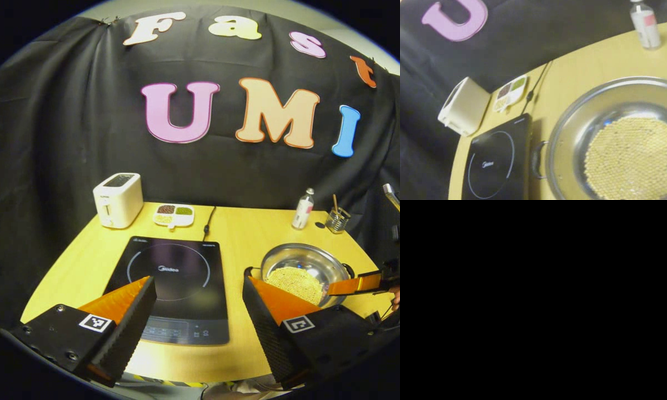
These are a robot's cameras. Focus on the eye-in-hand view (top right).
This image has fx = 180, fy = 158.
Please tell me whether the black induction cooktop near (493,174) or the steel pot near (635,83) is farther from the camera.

The more distant is the black induction cooktop.

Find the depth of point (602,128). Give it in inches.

Depth: 12.9 in.

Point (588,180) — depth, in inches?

10.8 in.

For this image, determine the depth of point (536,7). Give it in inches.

Roughly 20.8 in.

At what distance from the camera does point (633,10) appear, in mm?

The depth is 350 mm.

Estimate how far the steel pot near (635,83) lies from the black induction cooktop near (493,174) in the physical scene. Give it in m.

I get 0.378 m.

